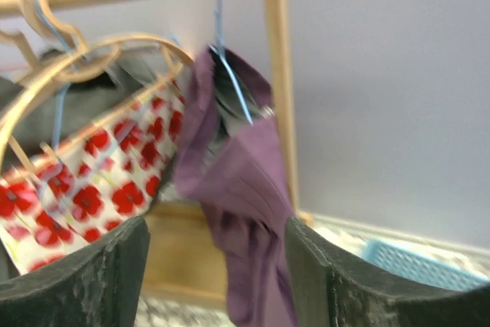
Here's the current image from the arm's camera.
Is the floral cloth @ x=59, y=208 positioned to the left or right of the gripper in this frame?

My answer: left.

What is the distance between the camera and the floral cloth? In cm, please. Round it.

It's roughly 48cm from the lens.

